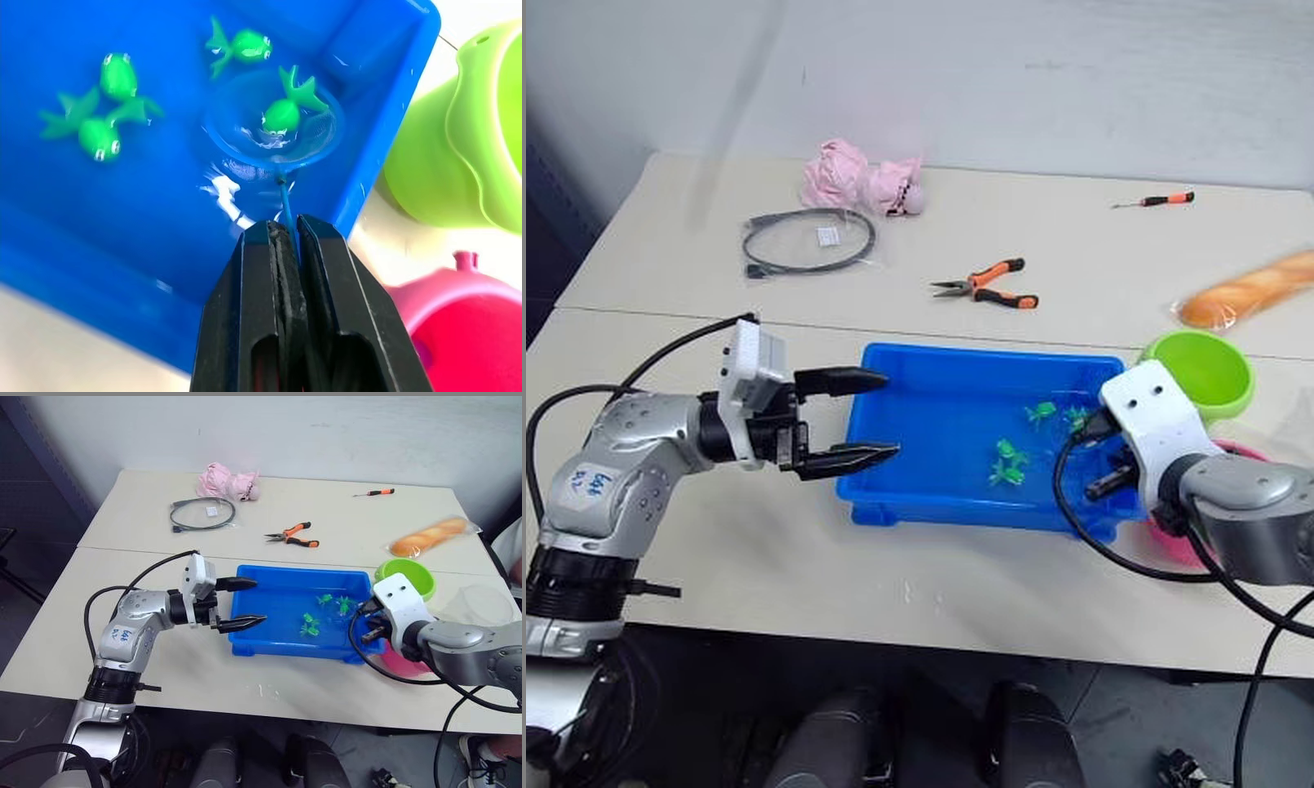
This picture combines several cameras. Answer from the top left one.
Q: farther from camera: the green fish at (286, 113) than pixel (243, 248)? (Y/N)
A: Y.
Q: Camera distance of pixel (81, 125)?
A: It's roughly 15.4 cm from the lens.
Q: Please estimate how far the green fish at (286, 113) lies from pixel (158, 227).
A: 9.0 cm or so.
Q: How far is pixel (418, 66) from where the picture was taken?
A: Roughly 15.3 cm.
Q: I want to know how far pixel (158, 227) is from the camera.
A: 16.3 cm or so.
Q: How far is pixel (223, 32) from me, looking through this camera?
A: 18.8 cm from the camera.
